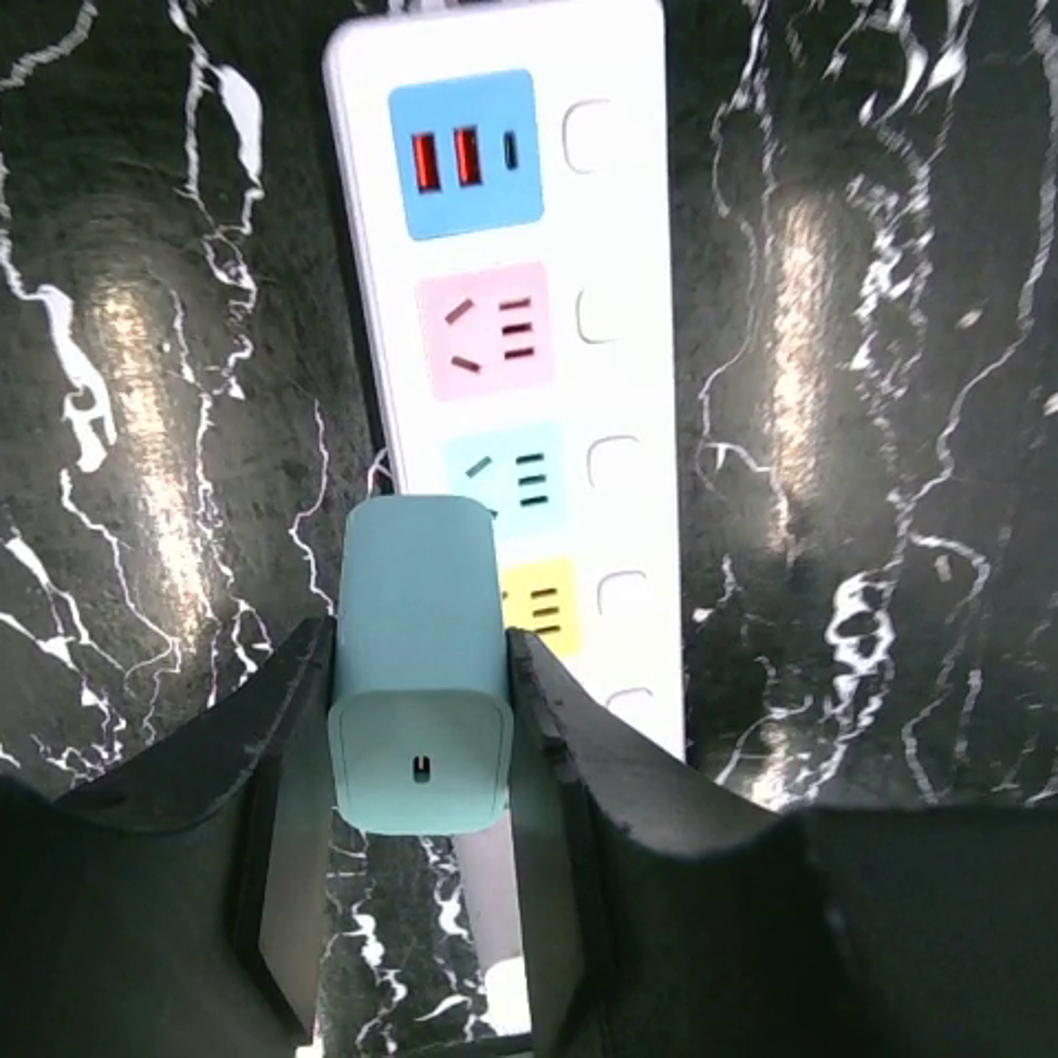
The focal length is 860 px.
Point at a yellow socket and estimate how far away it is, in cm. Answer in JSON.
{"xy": [541, 602], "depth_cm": 25.3}
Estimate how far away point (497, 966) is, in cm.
22.9
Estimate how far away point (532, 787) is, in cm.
11.2
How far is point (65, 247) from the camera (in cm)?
22.5
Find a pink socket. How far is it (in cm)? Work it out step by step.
Pixel: (486, 329)
Edge pixels: (423, 343), (549, 323)
Size in pixels = √((549 - 423)² + (343 - 323)²) = 128 px
True size ≈ 3.3 cm
Depth = focal length · true size / size in pixels = 860 · 3.3 / 128 = 22.2 cm
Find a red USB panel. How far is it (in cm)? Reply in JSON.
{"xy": [466, 155], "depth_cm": 20.2}
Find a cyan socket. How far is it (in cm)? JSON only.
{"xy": [505, 470], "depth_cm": 23.5}
